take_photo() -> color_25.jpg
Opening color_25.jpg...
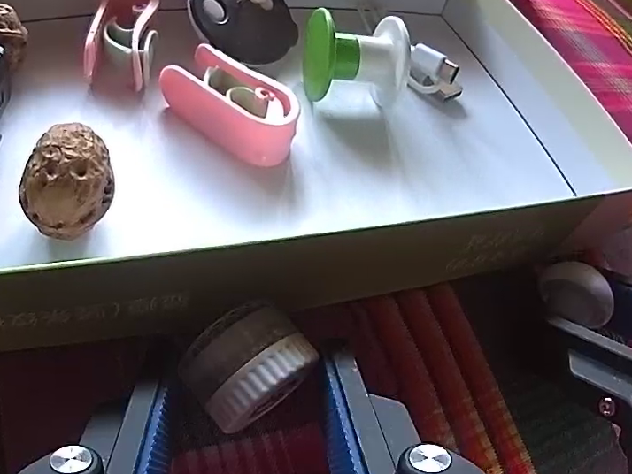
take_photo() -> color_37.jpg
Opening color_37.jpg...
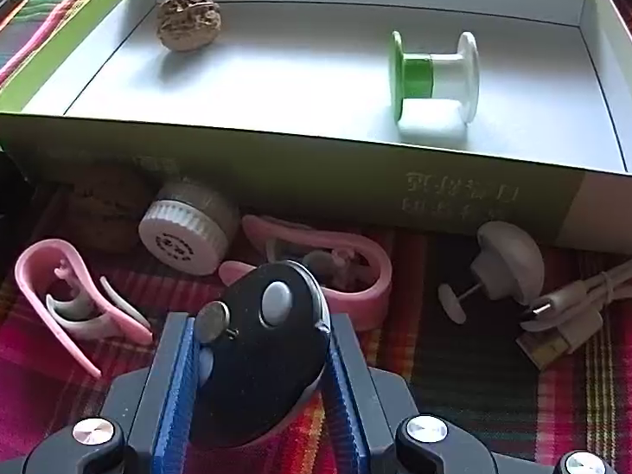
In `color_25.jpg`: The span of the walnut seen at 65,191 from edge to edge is three centimetres.
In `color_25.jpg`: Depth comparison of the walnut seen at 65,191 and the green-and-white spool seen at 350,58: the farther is the green-and-white spool.
